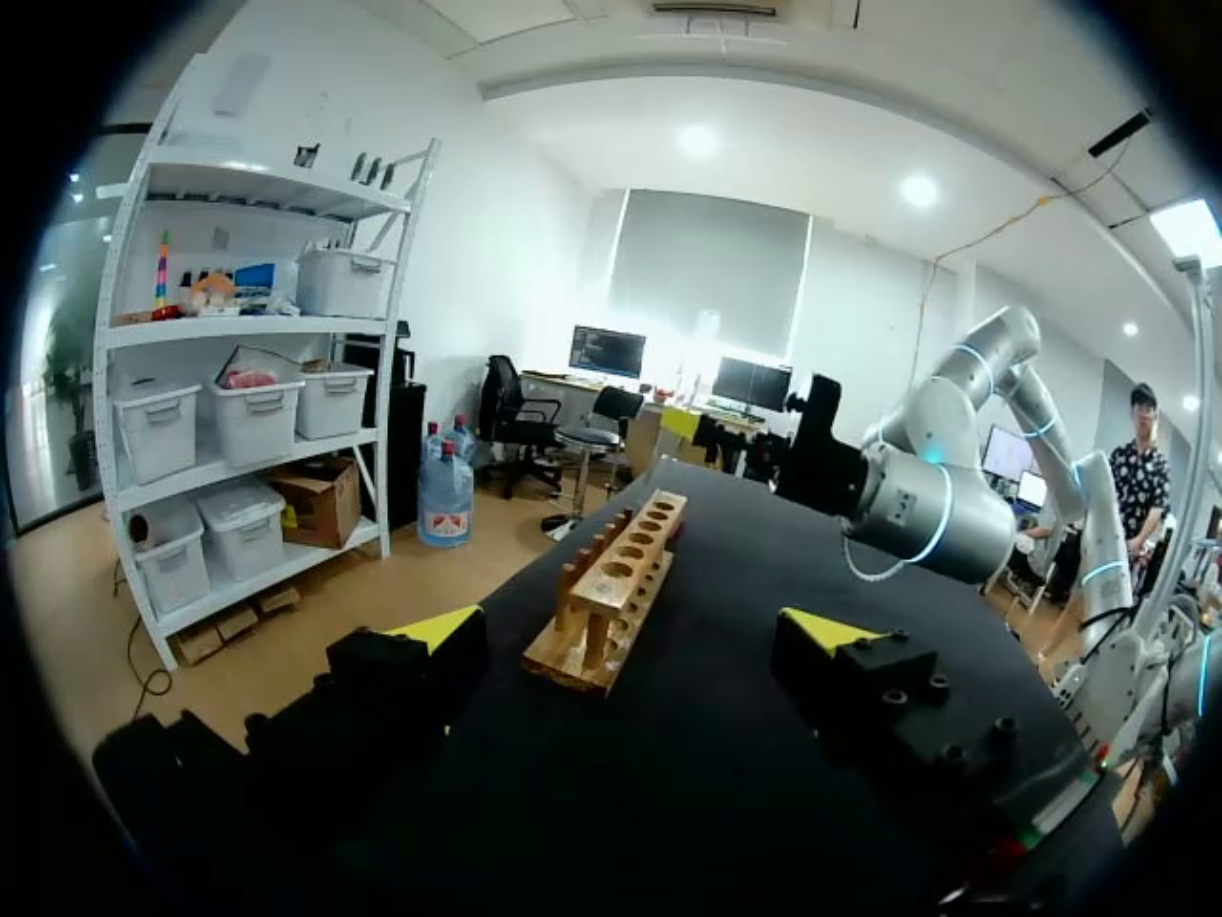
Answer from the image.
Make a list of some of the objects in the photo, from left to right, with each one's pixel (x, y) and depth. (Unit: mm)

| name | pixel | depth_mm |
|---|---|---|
| brown cardboard box | [321, 493] | 1112 |
| white plastic bin | [331, 404] | 1075 |
| white plastic bin | [333, 281] | 949 |
| blue water bottle | [447, 482] | 1654 |
| black office chair | [506, 417] | 2504 |
| computer monitor | [602, 350] | 2999 |
| wooden test tube rack | [606, 595] | 247 |
| black office chair | [613, 404] | 2075 |
| computer monitor | [762, 386] | 2728 |

